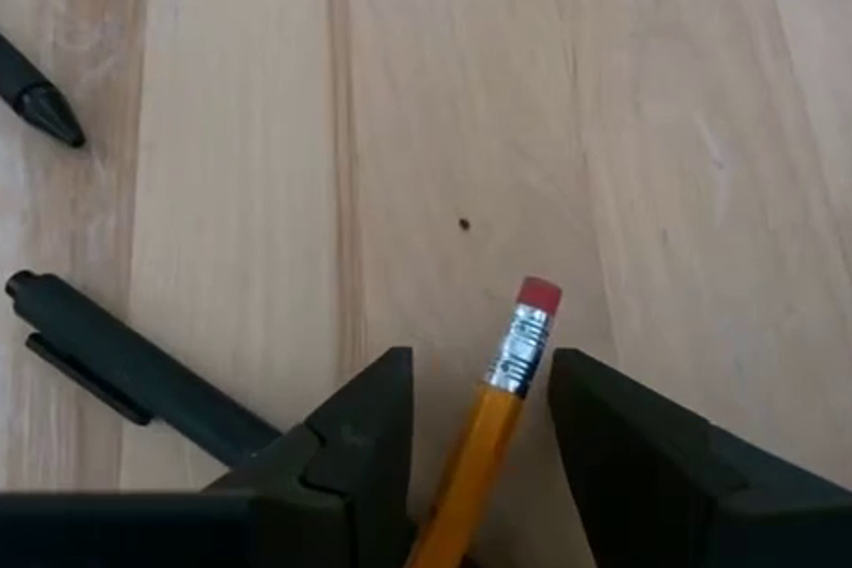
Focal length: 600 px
Input: Please tell me the depth of the orange pencil at (490, 403) as seen from the camera. Measure in centimeters. A rough figure will do.
Output: 10cm
